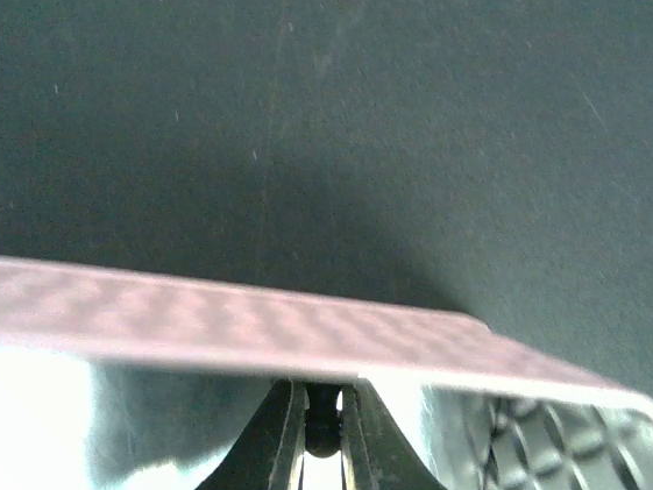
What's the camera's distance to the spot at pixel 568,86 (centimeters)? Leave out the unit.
11.6

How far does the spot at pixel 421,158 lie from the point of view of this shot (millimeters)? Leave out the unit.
107

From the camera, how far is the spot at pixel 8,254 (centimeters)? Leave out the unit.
8.7

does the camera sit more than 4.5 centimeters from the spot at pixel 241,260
yes

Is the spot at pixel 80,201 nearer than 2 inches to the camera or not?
no

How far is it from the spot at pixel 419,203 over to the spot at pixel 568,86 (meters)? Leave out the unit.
0.051

